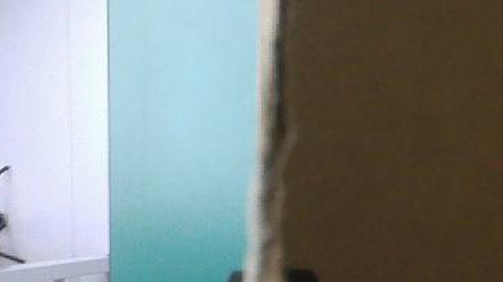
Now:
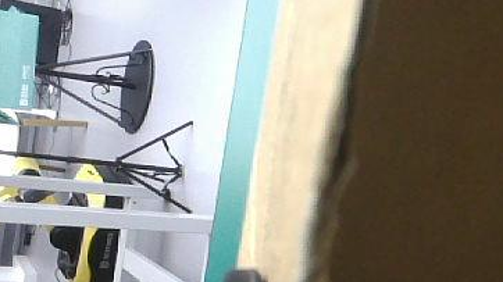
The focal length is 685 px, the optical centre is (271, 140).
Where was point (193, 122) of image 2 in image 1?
[10, 167]
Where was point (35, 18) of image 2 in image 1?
out of view
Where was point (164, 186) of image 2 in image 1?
out of view
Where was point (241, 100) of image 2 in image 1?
[125, 128]
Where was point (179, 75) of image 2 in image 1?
out of view
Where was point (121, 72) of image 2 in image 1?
out of view
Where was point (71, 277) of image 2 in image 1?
out of view
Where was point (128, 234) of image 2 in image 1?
out of view
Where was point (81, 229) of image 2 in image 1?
out of view
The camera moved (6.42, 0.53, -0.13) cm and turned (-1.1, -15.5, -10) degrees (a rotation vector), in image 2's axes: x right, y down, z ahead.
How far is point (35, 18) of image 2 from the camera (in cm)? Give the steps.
Match in image 1: out of view, so can't triangulate
Depth ≈ 360.5 cm
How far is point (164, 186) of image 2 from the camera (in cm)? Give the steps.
Match in image 1: out of view, so can't triangulate
Depth ≈ 316.4 cm
